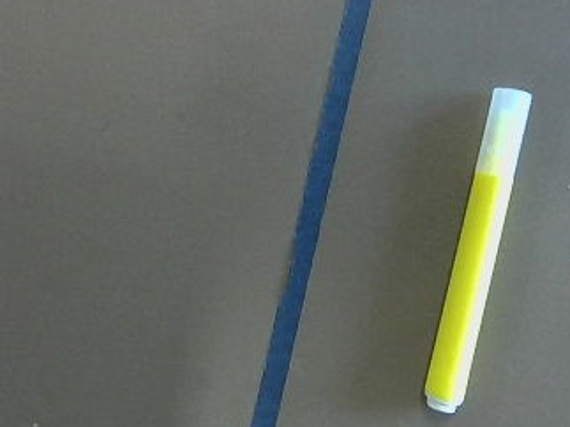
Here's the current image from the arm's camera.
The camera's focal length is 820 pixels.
Depth reading at the surface at [459, 164] in meters?
roughly 0.338 m
I need to know if the surface at [76, 4] is closer than 0.6 m to the camera.
yes
the depth at the surface at [440, 346] in meters?
roughly 0.334 m
Give me the range from the camera to the surface at [348, 16]. Use meters.
roughly 0.336 m
How far does the surface at [509, 249] lie from the point of view of this shot in meters?
roughly 0.339 m
Tell me how far it is between the surface at [76, 4] and the surface at [360, 295]. Use meters.
roughly 0.170 m
